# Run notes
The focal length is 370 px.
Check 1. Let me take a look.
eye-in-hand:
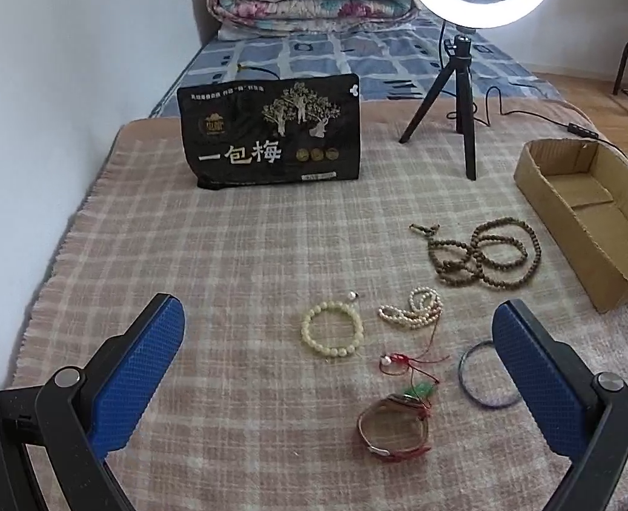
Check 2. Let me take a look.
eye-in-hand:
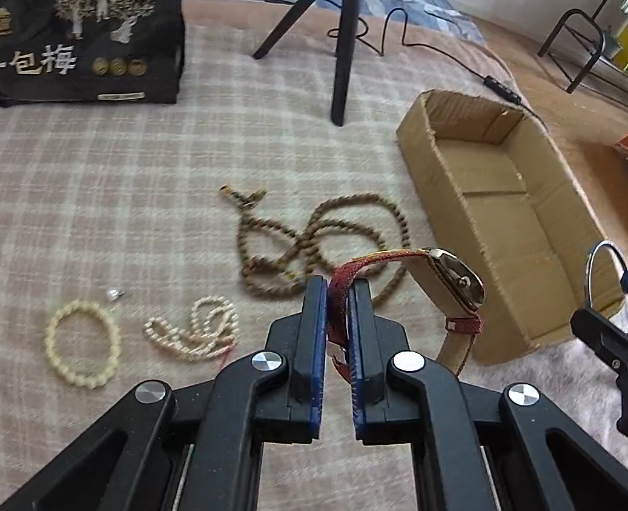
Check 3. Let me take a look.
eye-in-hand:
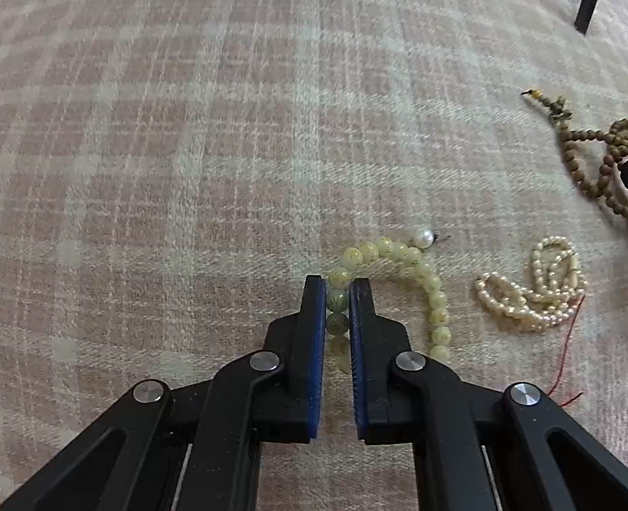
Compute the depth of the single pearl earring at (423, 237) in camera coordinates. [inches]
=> 5.8 inches
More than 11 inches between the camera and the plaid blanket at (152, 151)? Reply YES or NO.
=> NO
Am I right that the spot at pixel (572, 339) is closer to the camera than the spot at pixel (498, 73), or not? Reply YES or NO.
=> YES
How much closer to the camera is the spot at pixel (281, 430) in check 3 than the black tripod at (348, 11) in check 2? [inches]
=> 8.9 inches
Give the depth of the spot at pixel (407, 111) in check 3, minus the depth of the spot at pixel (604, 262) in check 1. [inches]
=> -5.2 inches
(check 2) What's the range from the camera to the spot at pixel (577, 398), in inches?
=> 10.9 inches
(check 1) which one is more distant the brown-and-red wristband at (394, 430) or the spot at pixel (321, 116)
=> the spot at pixel (321, 116)
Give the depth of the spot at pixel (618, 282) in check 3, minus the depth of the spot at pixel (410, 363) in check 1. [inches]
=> -6.5 inches
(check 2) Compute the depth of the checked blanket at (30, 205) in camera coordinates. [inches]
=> 9.4 inches
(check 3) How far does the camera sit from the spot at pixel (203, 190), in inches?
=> 5.7 inches
